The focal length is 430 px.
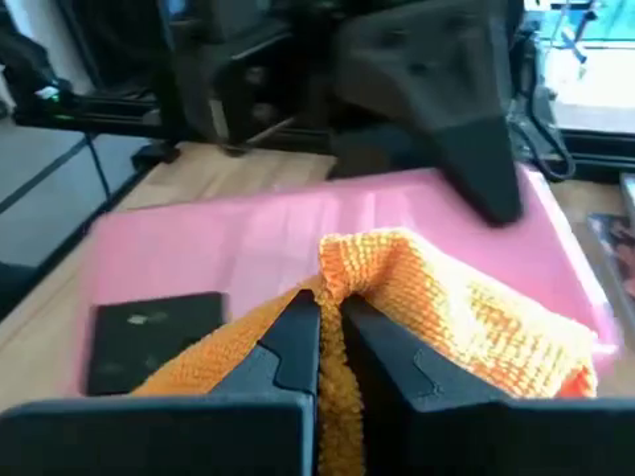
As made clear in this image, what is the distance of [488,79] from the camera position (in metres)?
0.144

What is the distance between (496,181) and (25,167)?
243.0 cm

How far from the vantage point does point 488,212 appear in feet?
0.441

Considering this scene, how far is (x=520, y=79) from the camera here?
404mm

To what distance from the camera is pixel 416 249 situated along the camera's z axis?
96 millimetres

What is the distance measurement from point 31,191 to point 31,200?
83mm

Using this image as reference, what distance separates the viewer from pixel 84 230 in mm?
414

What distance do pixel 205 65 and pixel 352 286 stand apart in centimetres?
11.2

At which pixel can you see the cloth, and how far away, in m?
(470, 324), 0.093 m

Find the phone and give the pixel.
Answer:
(154, 347)

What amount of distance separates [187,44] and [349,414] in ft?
0.499

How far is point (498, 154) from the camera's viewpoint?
13.7 centimetres

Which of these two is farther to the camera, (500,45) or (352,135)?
(352,135)

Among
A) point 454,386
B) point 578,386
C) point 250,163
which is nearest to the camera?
point 454,386

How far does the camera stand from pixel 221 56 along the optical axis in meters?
0.160

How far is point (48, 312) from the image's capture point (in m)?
0.337

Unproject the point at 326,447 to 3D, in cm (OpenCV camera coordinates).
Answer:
(0.1, 3.8, 7.6)

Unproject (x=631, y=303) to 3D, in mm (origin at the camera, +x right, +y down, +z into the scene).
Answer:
(230, 48, 322)

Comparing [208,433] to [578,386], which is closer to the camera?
[208,433]
